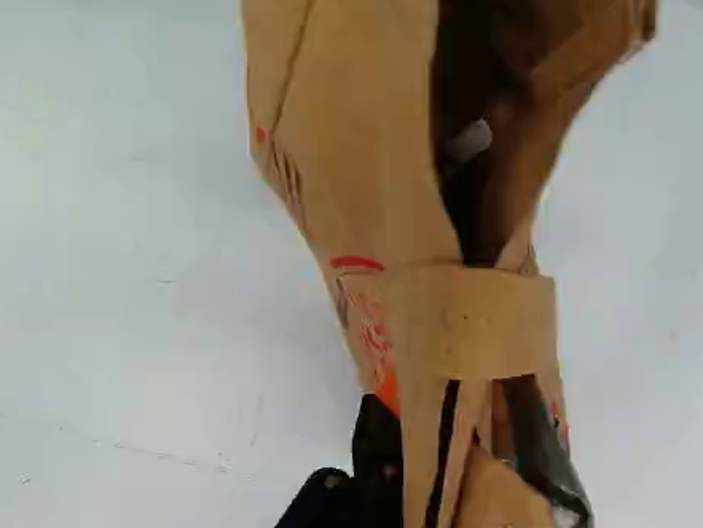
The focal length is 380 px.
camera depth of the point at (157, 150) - 42.9 cm
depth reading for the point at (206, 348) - 43.3 cm
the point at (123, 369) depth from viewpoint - 45.0 cm
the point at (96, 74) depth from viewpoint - 43.4 cm
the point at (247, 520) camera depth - 43.8 cm
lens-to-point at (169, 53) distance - 42.1 cm
